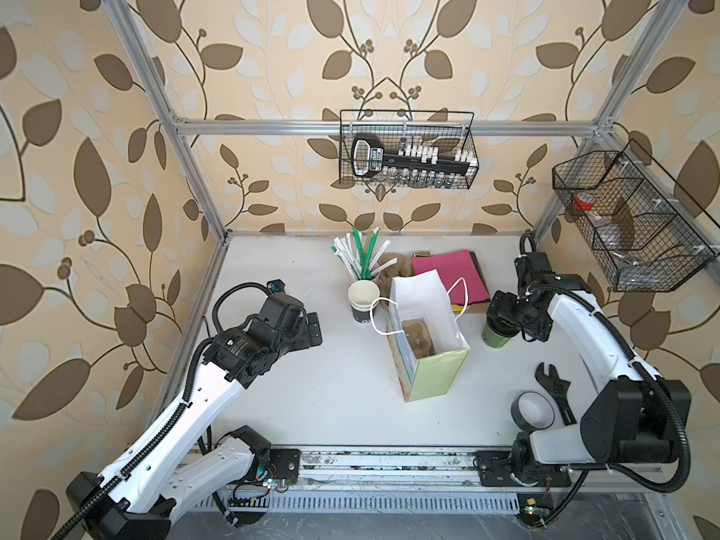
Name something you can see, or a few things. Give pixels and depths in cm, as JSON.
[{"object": "stack of paper cups", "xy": [362, 293], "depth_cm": 91.7}, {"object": "green paper coffee cup", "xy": [493, 339], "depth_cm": 87.8}, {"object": "magenta paper napkin stack", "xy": [460, 272], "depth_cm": 105.4}, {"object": "single brown pulp cup carrier", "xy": [416, 331], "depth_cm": 95.5}, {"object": "green white paper gift bag", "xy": [429, 349], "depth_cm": 90.0}, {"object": "black handheld tool in basket", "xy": [369, 157], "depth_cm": 85.3}]
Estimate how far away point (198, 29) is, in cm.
77.5
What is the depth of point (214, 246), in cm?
126.0
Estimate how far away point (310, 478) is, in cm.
74.4
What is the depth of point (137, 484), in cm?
39.0
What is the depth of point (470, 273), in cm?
106.4
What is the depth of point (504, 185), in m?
1.097
